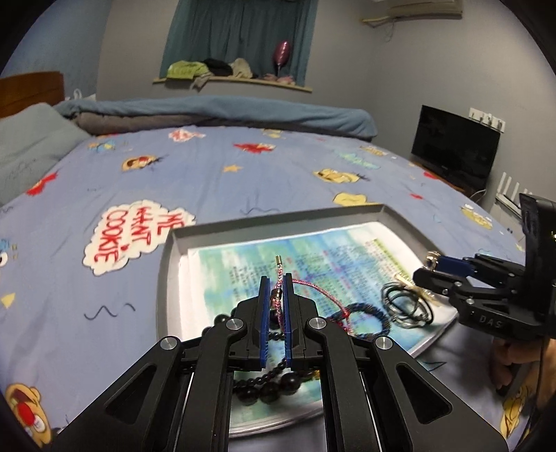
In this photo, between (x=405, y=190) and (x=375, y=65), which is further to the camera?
(x=375, y=65)

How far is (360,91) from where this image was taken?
2.035m

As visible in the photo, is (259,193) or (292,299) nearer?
(292,299)

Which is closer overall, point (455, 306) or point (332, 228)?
point (455, 306)

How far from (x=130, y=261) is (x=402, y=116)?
2252mm

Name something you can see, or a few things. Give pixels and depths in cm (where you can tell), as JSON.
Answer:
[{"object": "pink braided cord bracelet", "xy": [308, 286]}, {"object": "shallow grey metal tray", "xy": [166, 278], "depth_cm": 16.4}]

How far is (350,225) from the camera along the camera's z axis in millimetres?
287

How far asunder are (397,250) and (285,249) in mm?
150

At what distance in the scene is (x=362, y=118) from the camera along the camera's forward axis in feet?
3.451

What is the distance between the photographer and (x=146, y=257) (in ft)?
0.657

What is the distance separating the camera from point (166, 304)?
0.144 m

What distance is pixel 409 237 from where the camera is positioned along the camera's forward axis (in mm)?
256

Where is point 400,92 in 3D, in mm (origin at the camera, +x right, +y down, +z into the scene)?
(1206, -1361, 1541)

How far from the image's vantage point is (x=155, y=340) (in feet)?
0.429

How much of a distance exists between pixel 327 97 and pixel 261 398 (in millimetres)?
2552

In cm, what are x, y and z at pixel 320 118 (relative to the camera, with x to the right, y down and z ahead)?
(22.0, -58.4, 100.2)

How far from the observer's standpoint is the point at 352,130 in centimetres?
105.4

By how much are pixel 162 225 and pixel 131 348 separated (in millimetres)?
169
